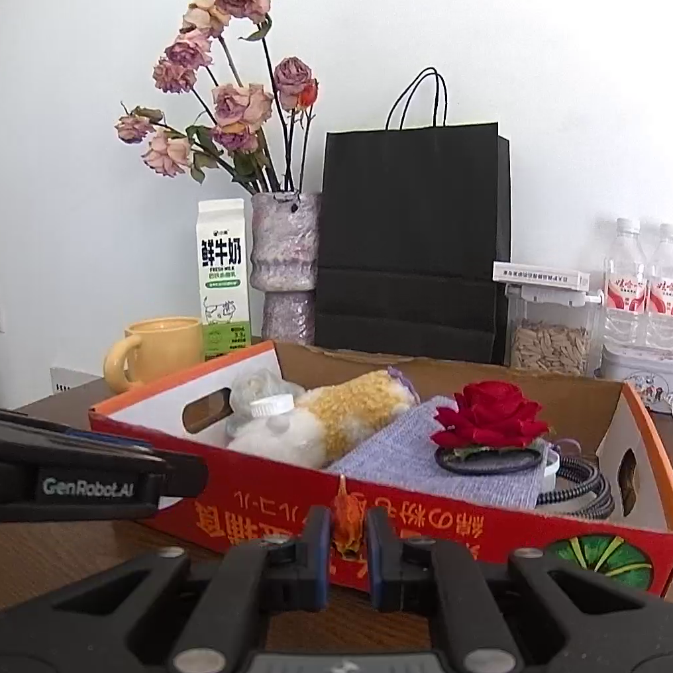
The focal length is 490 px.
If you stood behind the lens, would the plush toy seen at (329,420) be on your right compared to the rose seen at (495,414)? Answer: No
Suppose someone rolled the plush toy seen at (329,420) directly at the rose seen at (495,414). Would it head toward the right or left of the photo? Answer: Right
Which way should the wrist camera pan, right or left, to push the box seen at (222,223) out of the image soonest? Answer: Right
